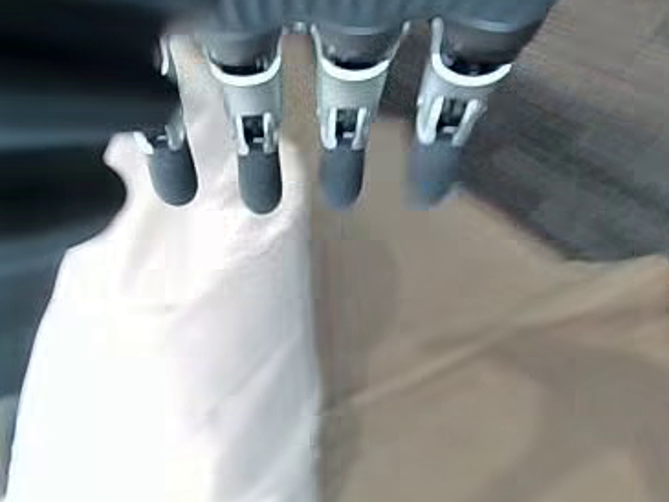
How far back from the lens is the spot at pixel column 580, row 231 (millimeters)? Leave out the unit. 743
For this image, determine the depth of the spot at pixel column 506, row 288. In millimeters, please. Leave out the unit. 422
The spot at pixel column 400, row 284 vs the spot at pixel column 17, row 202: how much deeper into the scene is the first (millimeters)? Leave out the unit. 369
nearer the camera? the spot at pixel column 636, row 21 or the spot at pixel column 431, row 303 spot at pixel column 431, row 303
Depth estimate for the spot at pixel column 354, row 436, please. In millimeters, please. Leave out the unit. 366
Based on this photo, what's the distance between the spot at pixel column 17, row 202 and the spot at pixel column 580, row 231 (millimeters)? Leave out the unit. 757
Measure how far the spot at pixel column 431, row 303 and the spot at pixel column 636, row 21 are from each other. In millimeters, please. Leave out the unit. 470
